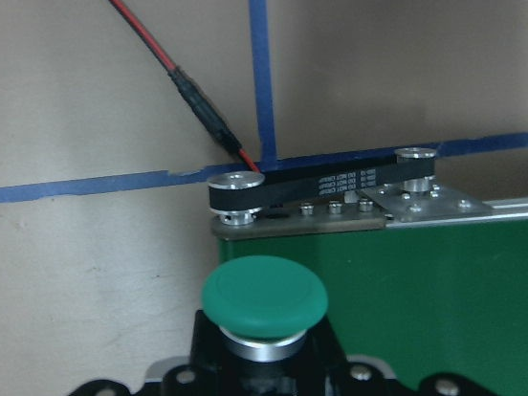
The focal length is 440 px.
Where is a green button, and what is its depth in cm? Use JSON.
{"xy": [256, 296], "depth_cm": 14.2}
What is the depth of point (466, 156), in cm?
27.8
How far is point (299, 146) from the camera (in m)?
0.272
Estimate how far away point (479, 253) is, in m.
0.216
